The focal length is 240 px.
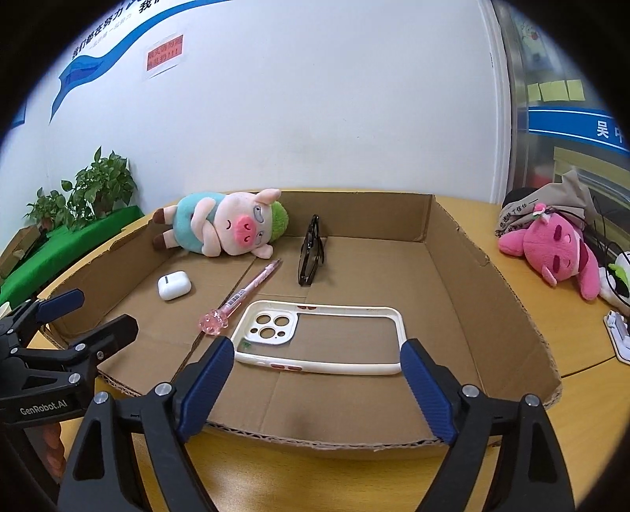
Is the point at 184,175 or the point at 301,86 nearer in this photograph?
the point at 301,86

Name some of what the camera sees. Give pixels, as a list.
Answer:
- red notice (165, 54)
- potted plant (97, 185)

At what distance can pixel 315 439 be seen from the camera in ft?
0.426

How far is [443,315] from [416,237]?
7.20 inches

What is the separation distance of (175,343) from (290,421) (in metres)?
0.139

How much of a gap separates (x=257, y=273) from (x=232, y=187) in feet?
2.189

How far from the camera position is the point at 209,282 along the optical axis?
29.6cm

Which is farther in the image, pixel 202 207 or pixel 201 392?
pixel 202 207

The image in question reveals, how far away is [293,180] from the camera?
0.816 m

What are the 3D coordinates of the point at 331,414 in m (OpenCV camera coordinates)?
(0.012, 0.098, 0.146)

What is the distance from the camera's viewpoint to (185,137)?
746 millimetres

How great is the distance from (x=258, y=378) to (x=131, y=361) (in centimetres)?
13.7

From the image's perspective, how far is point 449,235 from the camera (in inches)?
10.33

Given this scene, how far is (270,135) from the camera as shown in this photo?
0.736 metres

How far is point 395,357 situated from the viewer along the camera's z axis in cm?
18.6

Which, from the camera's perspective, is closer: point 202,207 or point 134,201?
point 202,207

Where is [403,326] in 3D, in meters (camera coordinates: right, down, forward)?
(0.084, 0.052, 0.213)

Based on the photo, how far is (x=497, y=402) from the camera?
2.25 inches
